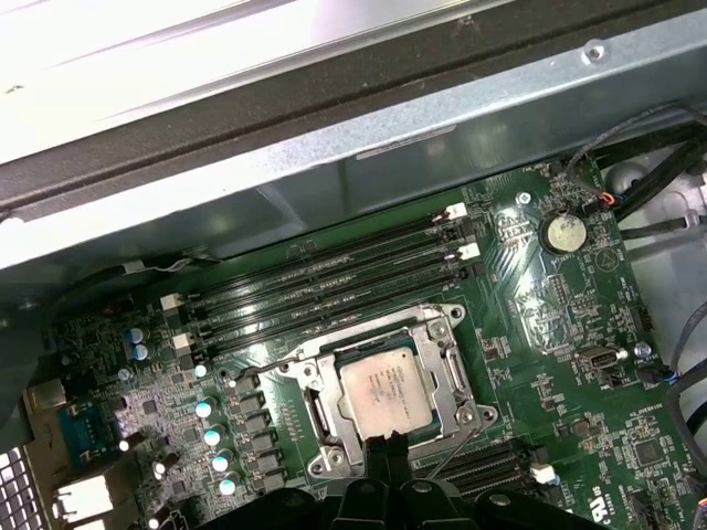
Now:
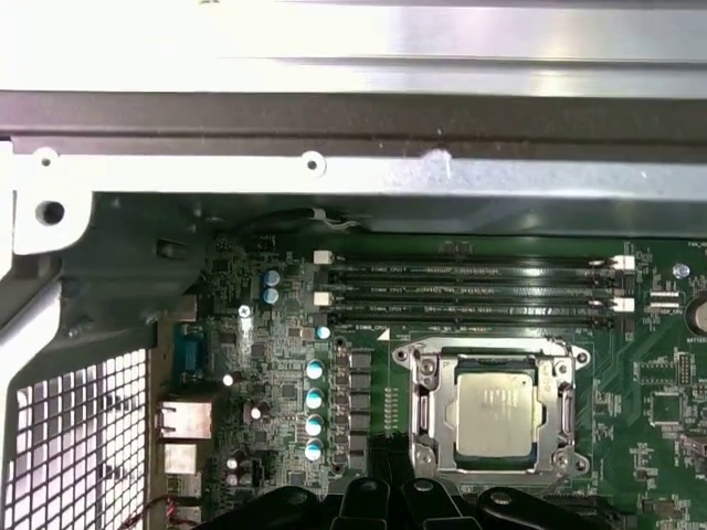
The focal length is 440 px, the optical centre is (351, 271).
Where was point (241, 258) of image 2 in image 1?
[106, 325]
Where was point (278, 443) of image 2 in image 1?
[198, 487]
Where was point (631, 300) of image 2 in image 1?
[474, 245]
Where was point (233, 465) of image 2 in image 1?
[155, 524]
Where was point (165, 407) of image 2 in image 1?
[60, 494]
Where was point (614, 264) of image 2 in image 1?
[448, 215]
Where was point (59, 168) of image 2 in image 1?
out of view
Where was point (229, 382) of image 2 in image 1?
[125, 447]
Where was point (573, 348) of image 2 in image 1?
[444, 306]
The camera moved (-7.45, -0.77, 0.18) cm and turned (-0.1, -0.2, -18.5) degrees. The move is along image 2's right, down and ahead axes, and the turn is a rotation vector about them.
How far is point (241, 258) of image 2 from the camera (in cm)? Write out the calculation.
Same point in image 1: (106, 325)
Lens distortion: small
Corrected for the turn = (106, 325) rotated by (0.1, 0.2, 18.5) degrees = (104, 244)
Parallax in x = 104 - 241 = -137 px
Pixels from centre = 104 - 351 = -247 px
Depth = (focal length · move right - pixels from centre · move ahead) / parallax = (440 · (-7.45) - (-247) · 0.18) / (-137) = (-3278 - (-44.46)) / (-137) = -3233.54 / (-137) = 23.6 cm
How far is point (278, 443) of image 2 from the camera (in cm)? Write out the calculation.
Same point in image 1: (198, 487)
Lens distortion: small
Corrected for the turn = (198, 487) rotated by (0.1, 0.2, 18.5) degrees = (139, 426)
Parallax in x = 139 - 278 = -139 px
Pixels from centre = 139 - 351 = -212 px
Depth = (focal length · move right - pixels from centre · move ahead) / parallax = (440 · (-7.45) - (-212) · 0.18) / (-139) = (-3278 - (-38.16)) / (-139) = -3239.84 / (-139) = 23.3 cm
